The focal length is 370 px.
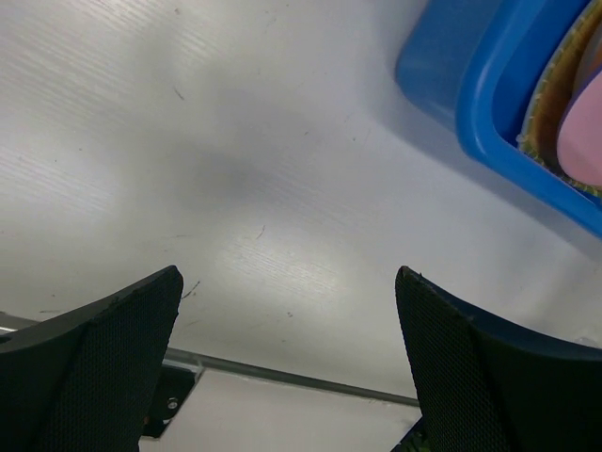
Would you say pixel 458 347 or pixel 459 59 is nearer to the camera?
pixel 458 347

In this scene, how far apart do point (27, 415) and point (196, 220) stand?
11.25 inches

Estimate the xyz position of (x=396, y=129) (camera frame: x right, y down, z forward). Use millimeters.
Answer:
(95, -100, 369)

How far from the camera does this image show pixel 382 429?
1.991 feet

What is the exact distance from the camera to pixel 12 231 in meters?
0.297

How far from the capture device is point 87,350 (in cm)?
8.4

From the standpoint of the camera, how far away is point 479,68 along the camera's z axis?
0.681 ft

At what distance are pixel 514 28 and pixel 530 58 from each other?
0.731 ft

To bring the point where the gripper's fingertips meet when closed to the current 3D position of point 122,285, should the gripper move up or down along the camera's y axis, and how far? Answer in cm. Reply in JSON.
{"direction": "down", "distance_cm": 3.7}

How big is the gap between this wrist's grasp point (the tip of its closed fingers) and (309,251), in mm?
254

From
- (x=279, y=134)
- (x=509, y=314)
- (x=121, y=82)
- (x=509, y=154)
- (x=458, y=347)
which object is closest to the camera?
(x=458, y=347)

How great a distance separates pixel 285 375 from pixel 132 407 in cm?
39.8

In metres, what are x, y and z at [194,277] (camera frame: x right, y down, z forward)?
(-0.107, 0.048, 0.371)

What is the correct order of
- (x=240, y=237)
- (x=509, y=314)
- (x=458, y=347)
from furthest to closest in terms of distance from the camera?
(x=509, y=314), (x=240, y=237), (x=458, y=347)

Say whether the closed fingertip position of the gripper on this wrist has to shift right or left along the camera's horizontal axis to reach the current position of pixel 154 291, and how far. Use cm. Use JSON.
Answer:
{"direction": "left", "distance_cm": 4.2}

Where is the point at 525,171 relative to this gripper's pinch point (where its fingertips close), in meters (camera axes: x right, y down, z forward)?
(0.160, -0.056, 0.101)

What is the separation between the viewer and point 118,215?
31.9 centimetres

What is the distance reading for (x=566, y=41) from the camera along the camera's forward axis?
0.374m

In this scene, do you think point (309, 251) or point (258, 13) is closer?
point (258, 13)

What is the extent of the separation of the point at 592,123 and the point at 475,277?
0.228 metres

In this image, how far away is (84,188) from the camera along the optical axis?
0.985 ft

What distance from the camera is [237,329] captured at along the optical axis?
41.9cm

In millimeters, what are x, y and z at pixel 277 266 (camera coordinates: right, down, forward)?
(-25, 39, 397)

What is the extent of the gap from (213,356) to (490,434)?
1.292 feet

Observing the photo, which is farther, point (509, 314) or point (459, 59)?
point (509, 314)

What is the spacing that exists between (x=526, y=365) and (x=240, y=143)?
0.297 meters

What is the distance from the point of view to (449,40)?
268 millimetres
